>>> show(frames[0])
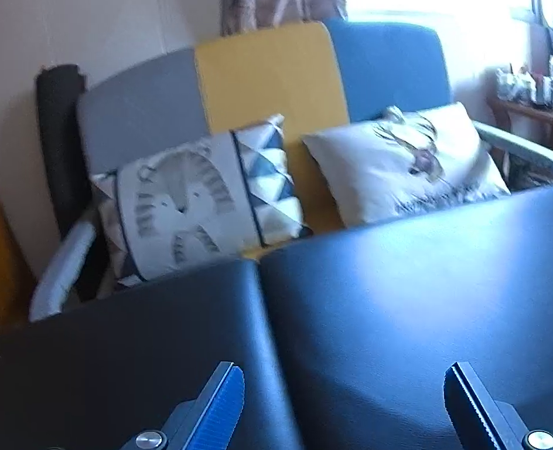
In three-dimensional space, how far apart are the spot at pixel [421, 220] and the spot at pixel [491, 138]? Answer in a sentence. A straight line from the spot at pixel [421, 220] to the spot at pixel [491, 138] would be 56.1cm long.
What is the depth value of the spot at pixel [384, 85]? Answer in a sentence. The camera sees the spot at pixel [384, 85] at a depth of 97.1cm.
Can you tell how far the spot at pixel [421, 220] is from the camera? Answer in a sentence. From the viewpoint of this photo, the spot at pixel [421, 220] is 53.4cm away.
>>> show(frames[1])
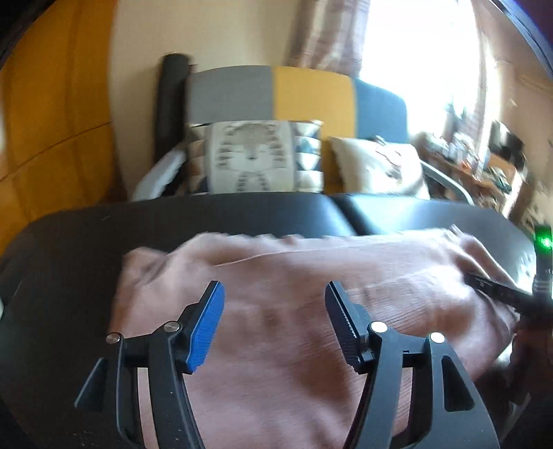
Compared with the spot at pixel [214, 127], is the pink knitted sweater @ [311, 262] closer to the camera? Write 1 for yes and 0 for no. 1
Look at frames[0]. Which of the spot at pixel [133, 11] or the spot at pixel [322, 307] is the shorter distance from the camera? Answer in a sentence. Out of the spot at pixel [133, 11] and the spot at pixel [322, 307], closest to the camera is the spot at pixel [322, 307].
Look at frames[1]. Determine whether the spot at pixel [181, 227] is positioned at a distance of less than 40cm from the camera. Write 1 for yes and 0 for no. 1
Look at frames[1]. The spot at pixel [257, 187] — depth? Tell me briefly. The spot at pixel [257, 187] sits 76.1cm from the camera.
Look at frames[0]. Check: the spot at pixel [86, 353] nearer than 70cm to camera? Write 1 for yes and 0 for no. 1
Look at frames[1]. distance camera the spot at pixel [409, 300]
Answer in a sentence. In camera coordinates, the spot at pixel [409, 300] has a depth of 15.5cm.
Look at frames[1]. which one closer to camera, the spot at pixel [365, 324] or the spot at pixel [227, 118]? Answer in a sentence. In the comparison between the spot at pixel [365, 324] and the spot at pixel [227, 118], the closer to the camera is the spot at pixel [365, 324].
